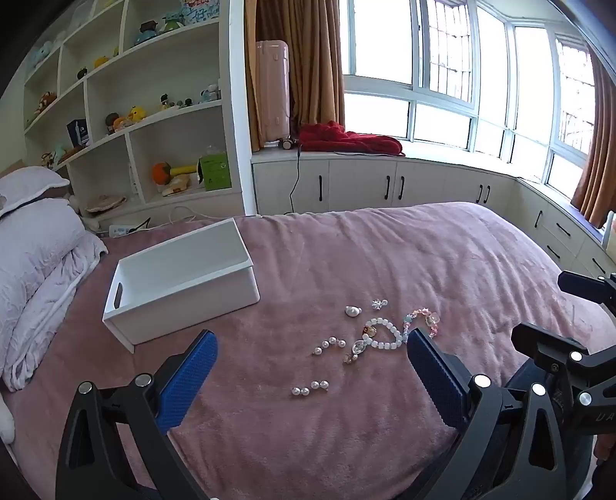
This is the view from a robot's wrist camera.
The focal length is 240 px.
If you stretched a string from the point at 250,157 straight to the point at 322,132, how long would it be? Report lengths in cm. 39.9 cm.
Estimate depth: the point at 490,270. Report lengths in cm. 44.0 cm.
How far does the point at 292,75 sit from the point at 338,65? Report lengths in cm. 32.6 cm.
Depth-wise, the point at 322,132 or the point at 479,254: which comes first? The point at 479,254.
